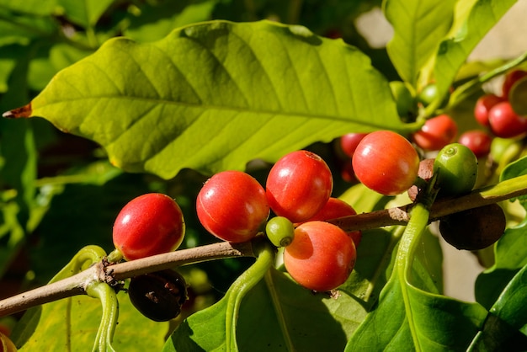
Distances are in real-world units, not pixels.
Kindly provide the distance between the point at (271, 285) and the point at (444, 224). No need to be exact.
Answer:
45 millimetres
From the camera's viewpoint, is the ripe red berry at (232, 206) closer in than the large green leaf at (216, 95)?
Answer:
Yes
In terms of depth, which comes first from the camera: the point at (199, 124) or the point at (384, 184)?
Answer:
The point at (384, 184)
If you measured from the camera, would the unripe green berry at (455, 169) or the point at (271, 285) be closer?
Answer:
The unripe green berry at (455, 169)
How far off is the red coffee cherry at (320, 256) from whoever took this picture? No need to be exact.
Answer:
171 millimetres
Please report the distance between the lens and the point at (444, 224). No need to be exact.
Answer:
184 millimetres
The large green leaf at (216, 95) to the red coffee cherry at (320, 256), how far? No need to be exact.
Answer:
69 millimetres
